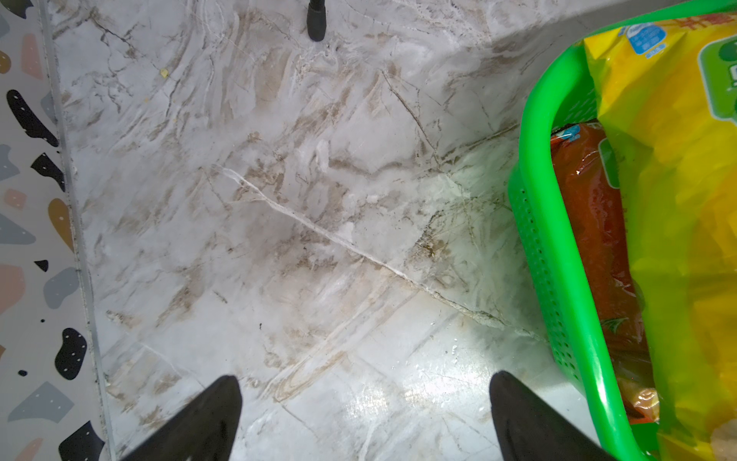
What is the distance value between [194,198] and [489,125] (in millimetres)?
288

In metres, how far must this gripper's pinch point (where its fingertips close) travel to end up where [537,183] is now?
0.133

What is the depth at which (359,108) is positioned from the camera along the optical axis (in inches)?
9.71

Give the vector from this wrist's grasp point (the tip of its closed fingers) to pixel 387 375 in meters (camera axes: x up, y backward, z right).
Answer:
(-0.062, -0.135, 0.021)

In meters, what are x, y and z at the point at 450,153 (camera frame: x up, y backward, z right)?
(0.075, -0.241, 0.081)

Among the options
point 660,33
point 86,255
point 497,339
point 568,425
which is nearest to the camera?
point 568,425

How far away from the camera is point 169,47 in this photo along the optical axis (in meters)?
0.258

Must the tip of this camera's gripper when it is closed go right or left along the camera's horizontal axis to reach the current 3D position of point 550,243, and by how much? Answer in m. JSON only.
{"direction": "right", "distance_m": 0.101}

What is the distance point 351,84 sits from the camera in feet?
0.815

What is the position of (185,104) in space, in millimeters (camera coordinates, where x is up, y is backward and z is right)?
(124, -254, -175)

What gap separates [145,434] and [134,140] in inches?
10.21

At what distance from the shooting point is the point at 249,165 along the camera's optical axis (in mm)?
248

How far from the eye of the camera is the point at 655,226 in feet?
0.412

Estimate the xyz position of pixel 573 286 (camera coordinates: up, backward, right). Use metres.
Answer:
(-0.023, -0.136, 0.111)

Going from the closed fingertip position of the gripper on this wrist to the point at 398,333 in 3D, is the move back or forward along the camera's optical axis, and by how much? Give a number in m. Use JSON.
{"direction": "forward", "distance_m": 0.137}

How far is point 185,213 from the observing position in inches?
9.74

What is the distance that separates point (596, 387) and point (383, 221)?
0.561 feet

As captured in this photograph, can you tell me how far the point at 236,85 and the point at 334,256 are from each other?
18.4 cm

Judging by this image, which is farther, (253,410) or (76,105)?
(76,105)

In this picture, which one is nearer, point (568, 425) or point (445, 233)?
point (568, 425)

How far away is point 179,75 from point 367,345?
306 millimetres

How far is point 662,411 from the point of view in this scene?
0.138 m

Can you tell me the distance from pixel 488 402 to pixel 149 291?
324 mm

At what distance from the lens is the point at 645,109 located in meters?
0.124

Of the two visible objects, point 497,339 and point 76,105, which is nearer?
point 497,339

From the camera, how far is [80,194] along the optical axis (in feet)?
0.830

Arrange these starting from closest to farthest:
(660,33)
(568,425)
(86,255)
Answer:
1. (568,425)
2. (660,33)
3. (86,255)
